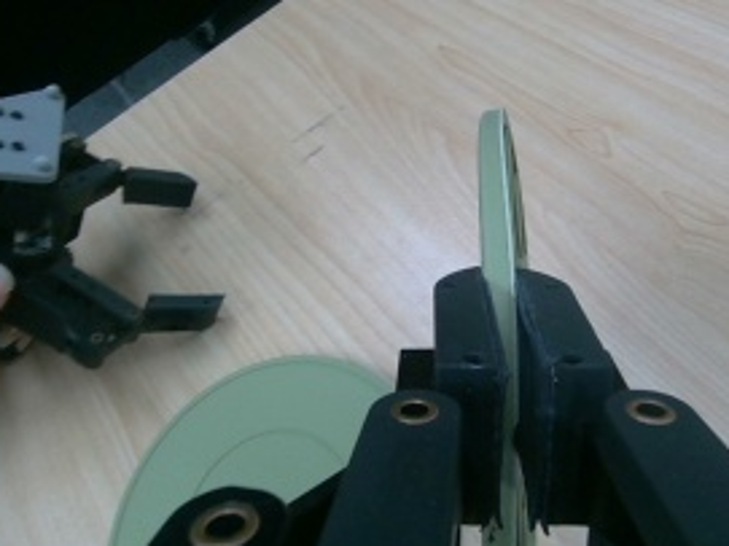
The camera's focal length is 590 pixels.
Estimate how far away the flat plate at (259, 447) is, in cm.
27.5
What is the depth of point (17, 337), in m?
0.333
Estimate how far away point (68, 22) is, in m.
1.277
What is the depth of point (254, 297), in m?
0.332
